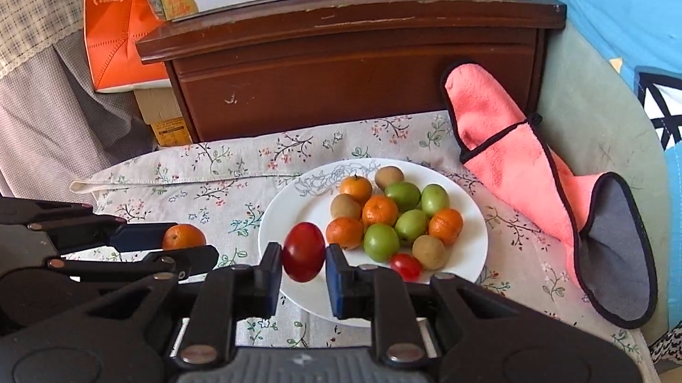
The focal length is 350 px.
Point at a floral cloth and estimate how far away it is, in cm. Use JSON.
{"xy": [221, 187], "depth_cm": 40.5}
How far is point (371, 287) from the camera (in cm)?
9.6
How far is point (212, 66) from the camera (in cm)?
37.8
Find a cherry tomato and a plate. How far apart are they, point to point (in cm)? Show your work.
Cherry tomato: pixel (305, 242), depth ≈ 13.8 cm
Plate: pixel (307, 197), depth ≈ 35.0 cm
Gap in the image plane ≈ 0.5 cm
Depth gap = 35.0 − 13.8 = 21.2 cm
Distance = √(gap in the image plane² + depth gap²) = √(0.5² + 21.2²) = 21.2 cm
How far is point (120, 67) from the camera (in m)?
0.47
